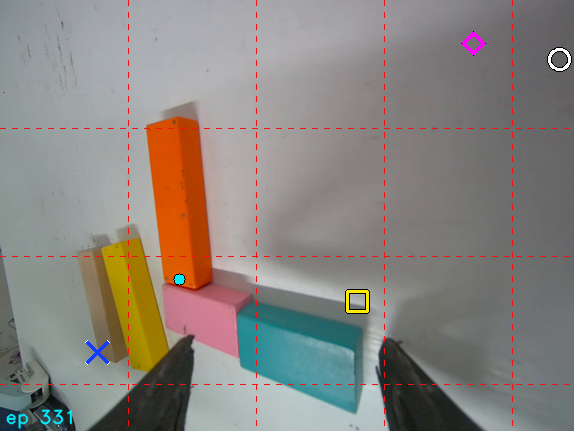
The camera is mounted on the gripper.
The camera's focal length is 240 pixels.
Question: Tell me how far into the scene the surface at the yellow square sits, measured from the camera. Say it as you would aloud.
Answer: ten centimetres

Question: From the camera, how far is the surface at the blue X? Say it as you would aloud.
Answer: twenty-two centimetres

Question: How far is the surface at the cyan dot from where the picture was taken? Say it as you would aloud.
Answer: thirteen centimetres

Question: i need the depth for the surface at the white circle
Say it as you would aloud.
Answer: seven centimetres

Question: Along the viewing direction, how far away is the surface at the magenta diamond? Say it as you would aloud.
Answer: seven centimetres

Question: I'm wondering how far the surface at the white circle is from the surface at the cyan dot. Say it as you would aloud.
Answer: seventeen centimetres

